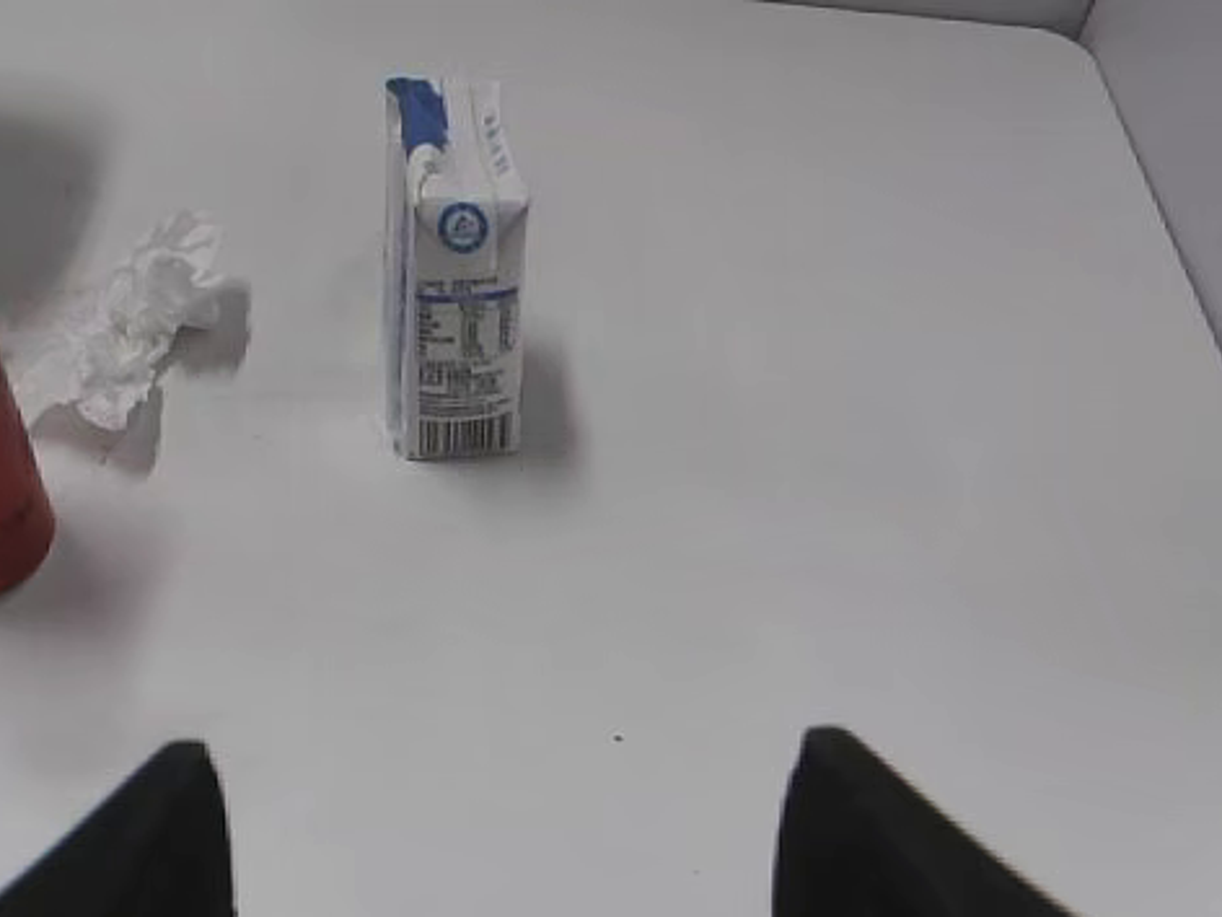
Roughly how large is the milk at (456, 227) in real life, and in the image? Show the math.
Physical size ≈ 11.6 cm
Endpoints: (453, 457), (459, 84)
Size in pixels = √((459 − 453)² + (457 − 84)²) = 373 px
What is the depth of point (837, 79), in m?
0.596
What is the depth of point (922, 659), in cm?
39.5
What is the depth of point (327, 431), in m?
0.434
